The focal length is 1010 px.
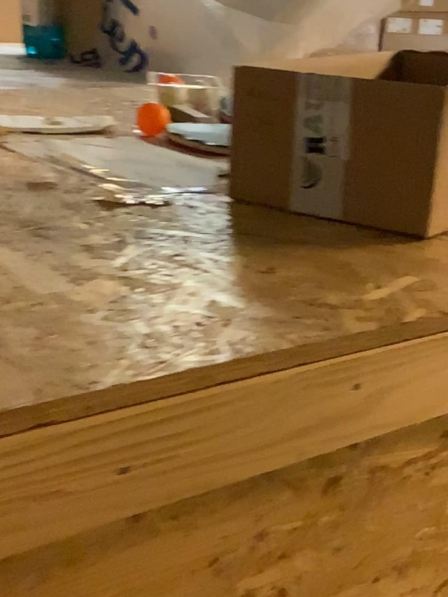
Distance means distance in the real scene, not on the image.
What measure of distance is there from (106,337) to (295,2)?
158 centimetres

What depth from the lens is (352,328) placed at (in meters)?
0.60

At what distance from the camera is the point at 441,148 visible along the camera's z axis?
31.7 inches

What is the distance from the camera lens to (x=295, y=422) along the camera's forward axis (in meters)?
0.58

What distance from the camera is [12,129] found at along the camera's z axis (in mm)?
1181

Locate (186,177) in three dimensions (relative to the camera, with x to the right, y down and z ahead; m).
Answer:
(-0.04, -0.12, 0.99)

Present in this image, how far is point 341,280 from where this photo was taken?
0.69 metres

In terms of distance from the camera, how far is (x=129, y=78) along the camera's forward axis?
6.63ft

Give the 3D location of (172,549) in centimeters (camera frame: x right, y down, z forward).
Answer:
(-3, 14, 57)

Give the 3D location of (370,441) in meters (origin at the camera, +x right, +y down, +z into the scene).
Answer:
(0.09, 0.09, 0.65)

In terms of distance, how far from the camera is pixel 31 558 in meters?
0.51

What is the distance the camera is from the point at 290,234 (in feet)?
2.63

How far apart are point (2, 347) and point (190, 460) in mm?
117

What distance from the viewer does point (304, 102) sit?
837mm
